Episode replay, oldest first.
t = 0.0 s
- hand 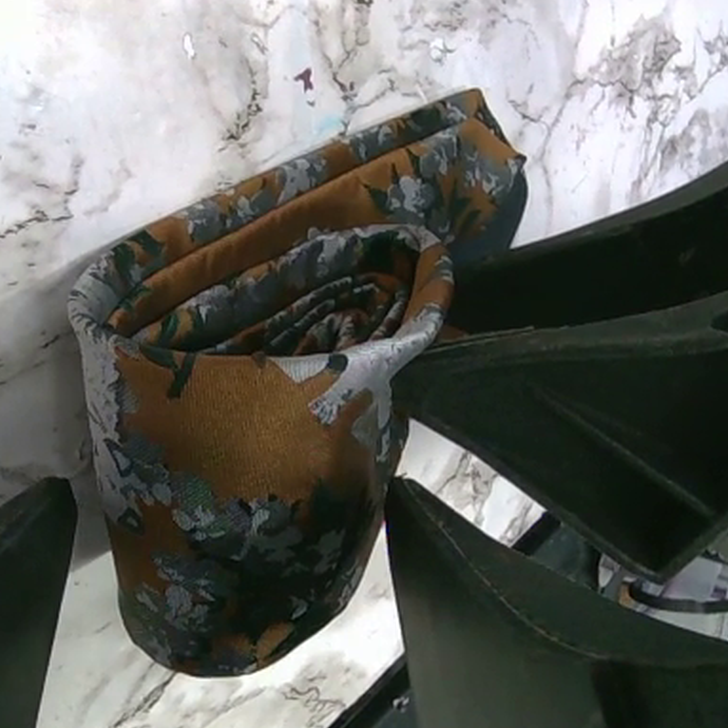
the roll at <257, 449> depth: 12.4 centimeters.
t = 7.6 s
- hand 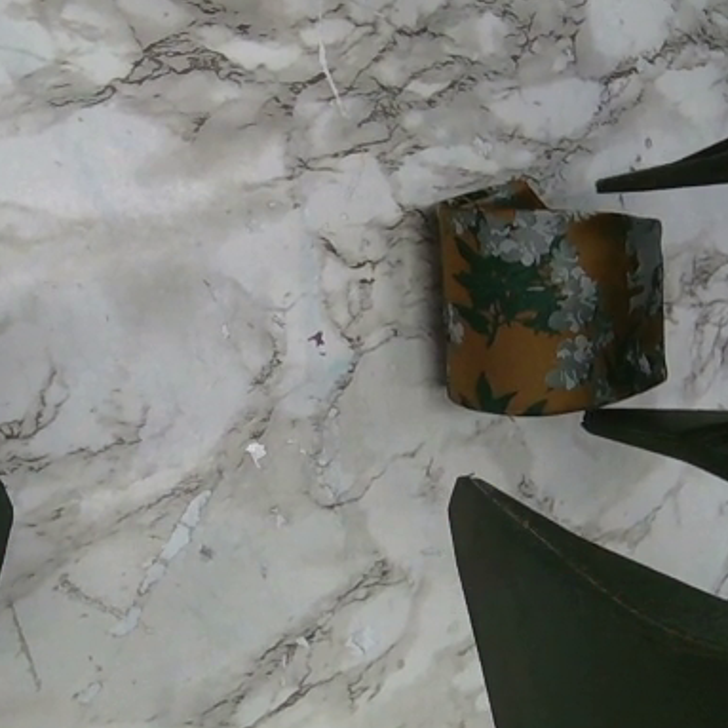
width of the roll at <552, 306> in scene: 8.6 centimeters.
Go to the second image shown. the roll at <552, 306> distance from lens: 25.5 centimeters.
